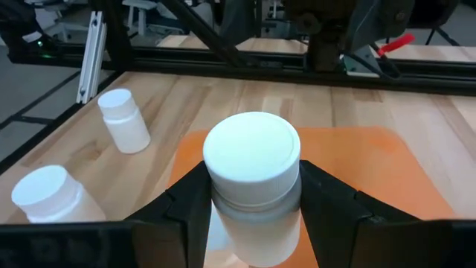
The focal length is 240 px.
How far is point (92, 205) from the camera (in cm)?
20.6
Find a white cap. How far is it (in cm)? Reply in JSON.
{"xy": [251, 146], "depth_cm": 10.3}
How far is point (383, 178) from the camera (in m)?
0.24
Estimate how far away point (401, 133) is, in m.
0.30
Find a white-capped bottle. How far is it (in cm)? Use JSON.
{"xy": [123, 118], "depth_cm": 26.3}
